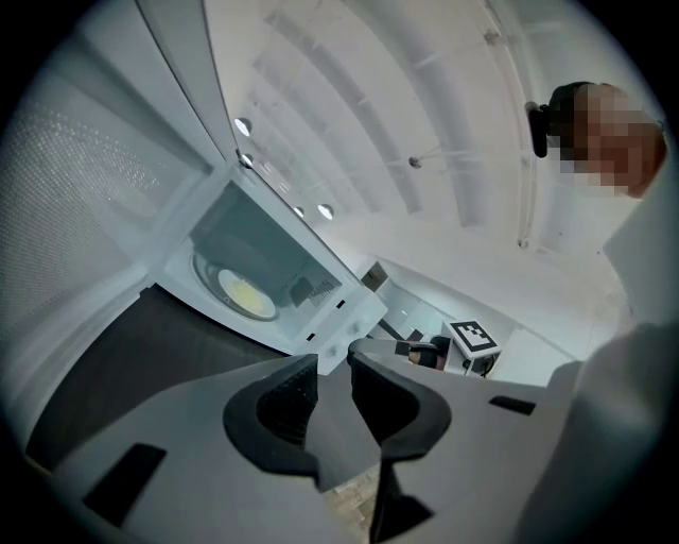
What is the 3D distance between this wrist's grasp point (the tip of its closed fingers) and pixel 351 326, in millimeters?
258

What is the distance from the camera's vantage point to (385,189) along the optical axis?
3622 millimetres

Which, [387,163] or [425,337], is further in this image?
[425,337]

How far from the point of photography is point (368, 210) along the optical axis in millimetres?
4848

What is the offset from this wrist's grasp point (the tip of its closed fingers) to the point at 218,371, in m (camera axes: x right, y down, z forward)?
(-0.190, 0.092, 0.078)

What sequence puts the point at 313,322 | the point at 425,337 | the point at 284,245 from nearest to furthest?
the point at 313,322
the point at 284,245
the point at 425,337

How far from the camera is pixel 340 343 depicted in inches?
14.17

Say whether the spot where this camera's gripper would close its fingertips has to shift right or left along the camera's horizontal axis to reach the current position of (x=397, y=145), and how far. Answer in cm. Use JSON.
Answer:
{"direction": "right", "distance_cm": 110.2}

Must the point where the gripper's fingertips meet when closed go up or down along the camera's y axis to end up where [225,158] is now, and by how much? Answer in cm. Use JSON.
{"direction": "up", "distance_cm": 18.3}

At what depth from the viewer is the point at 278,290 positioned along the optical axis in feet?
1.721

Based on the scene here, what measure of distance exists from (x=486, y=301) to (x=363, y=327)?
8.972ft

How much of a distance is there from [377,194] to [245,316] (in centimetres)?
450.0

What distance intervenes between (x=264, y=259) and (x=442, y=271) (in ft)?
10.038

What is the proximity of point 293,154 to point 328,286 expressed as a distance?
574.7 centimetres

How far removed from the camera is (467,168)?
1.803 m

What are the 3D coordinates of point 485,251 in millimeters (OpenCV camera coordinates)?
(2571, -419, 2227)

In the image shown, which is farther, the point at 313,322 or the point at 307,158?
the point at 307,158

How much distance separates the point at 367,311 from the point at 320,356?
0.498ft

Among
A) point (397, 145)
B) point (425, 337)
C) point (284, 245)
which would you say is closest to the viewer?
point (284, 245)

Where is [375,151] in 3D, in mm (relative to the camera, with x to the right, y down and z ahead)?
(779, -2649, 2899)

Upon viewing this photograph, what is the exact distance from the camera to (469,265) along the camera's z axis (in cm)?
235.8

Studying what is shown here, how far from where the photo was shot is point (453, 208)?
260.7 centimetres

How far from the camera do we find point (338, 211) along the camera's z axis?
579.7cm

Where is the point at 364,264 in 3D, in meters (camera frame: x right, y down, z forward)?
(0.710, -0.305, 4.369)

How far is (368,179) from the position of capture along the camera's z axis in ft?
12.134

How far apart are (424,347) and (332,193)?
5725 millimetres
